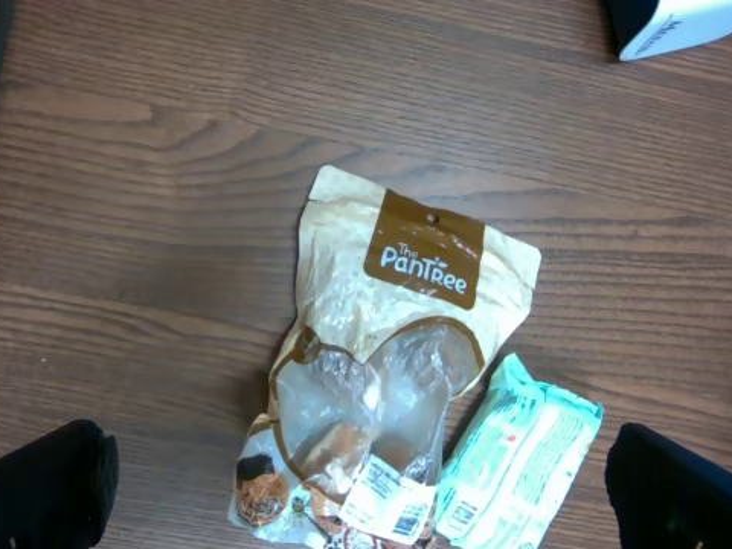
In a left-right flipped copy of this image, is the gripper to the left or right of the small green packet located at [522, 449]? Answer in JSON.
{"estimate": "right"}

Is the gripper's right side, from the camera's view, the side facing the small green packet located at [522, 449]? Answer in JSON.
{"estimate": "yes"}

